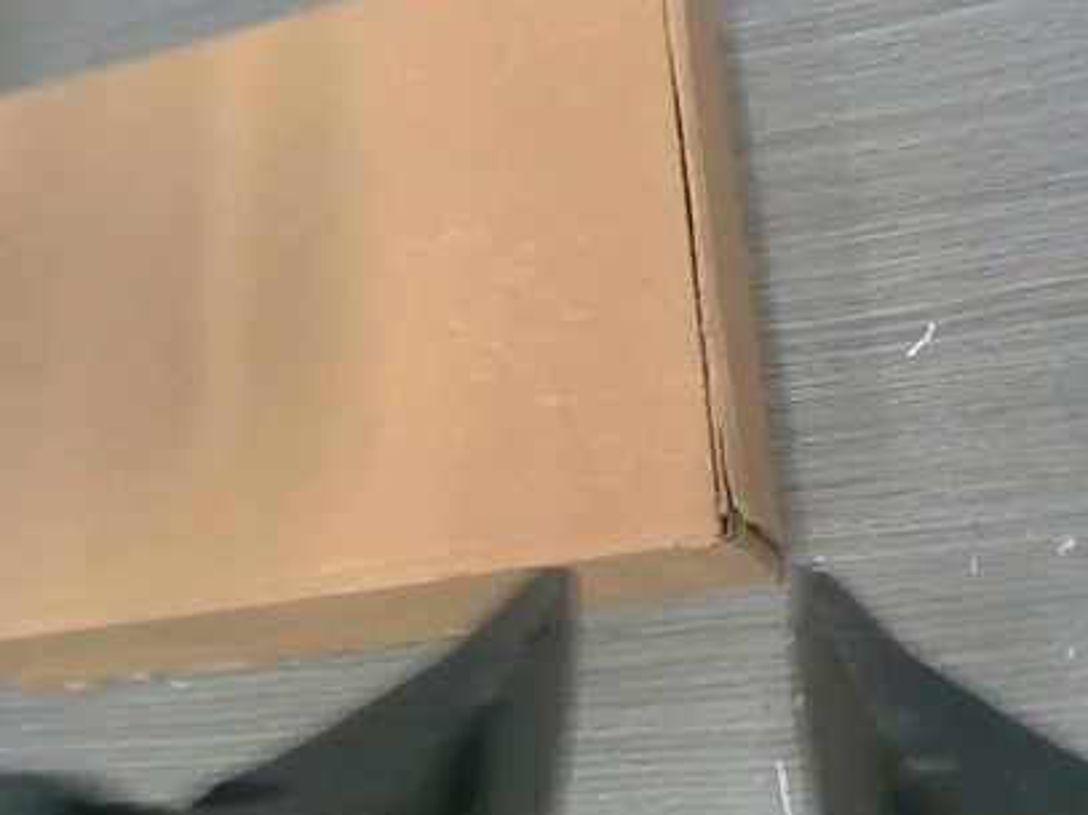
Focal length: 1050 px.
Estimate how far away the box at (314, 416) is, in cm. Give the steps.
Real span: about 19.1 cm
Endpoints: (252, 31), (351, 646)
Span in the image = sqrt((351 - 252)^2 + (646 - 31)^2) = 623 px
Depth = focal length * real span / span in the image = 1050 * 19.1 / 623 = 32.2 cm
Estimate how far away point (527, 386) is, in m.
0.27
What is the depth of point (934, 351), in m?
0.31
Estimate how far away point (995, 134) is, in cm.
32.1
